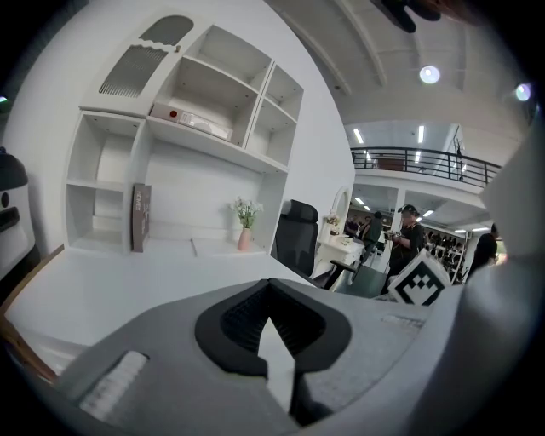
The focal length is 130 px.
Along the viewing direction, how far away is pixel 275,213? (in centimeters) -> approximately 76.9 centimeters
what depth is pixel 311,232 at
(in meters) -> approximately 1.234 meters
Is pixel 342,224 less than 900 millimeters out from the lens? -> no
